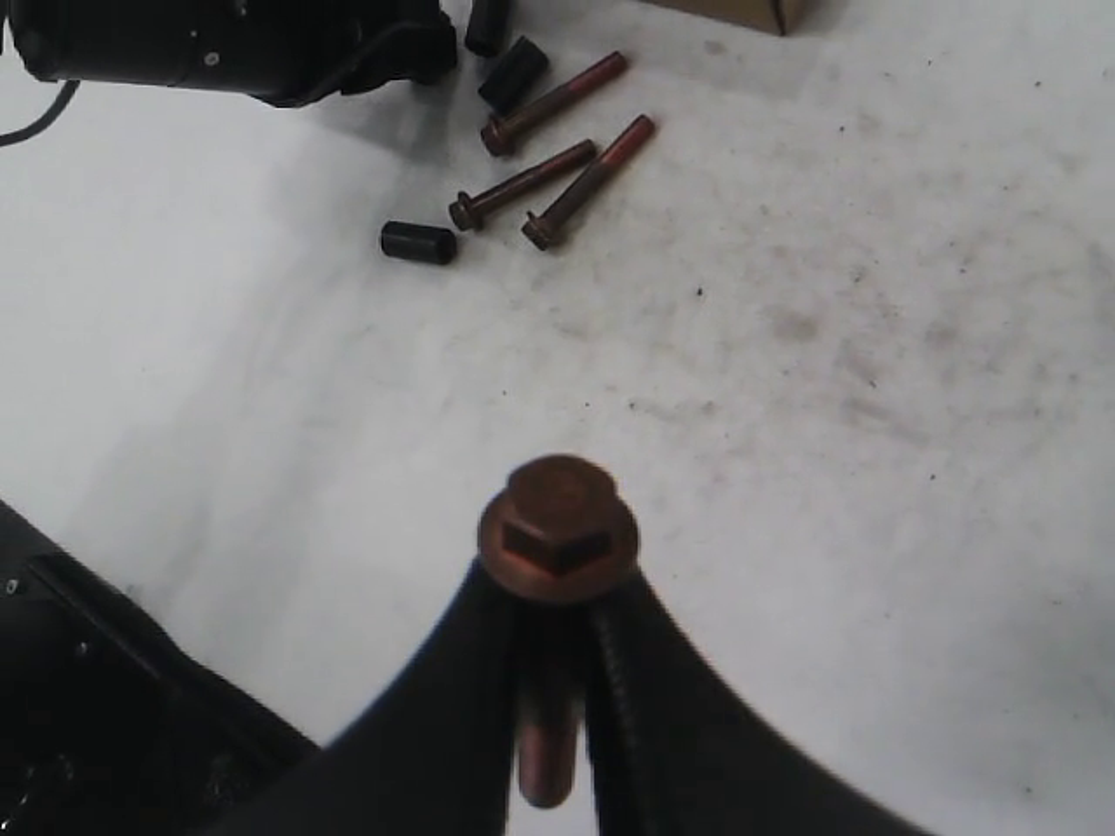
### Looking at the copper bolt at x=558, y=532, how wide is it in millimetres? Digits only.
19

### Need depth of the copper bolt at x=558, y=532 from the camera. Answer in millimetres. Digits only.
100

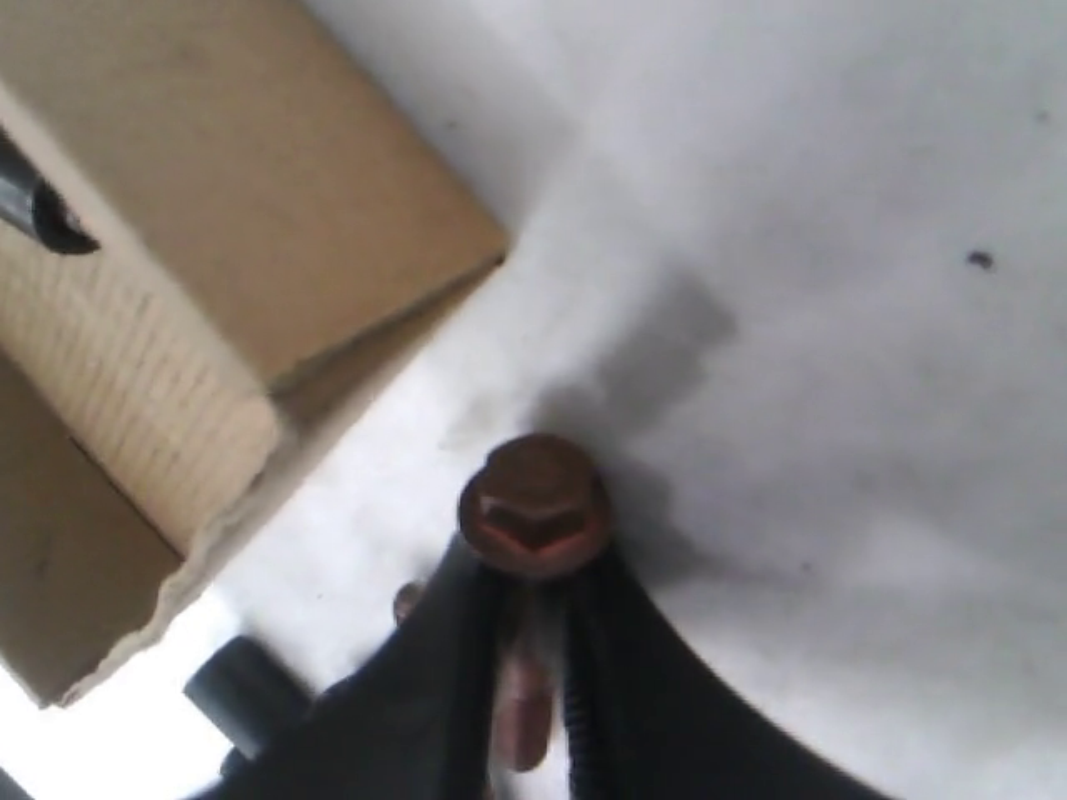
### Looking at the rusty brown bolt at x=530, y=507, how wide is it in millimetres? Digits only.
19

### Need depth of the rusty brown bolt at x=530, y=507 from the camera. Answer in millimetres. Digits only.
100

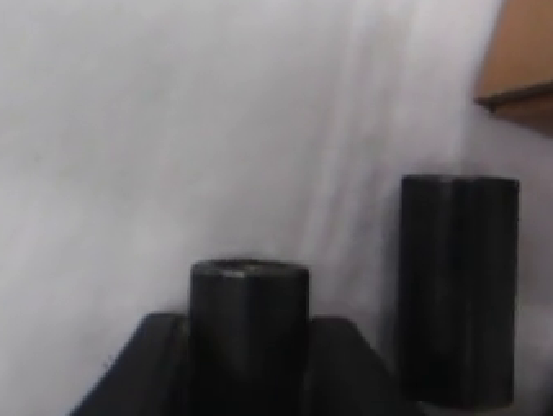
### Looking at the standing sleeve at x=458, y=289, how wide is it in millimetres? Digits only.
17

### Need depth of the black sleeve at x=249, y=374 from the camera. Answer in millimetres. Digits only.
109

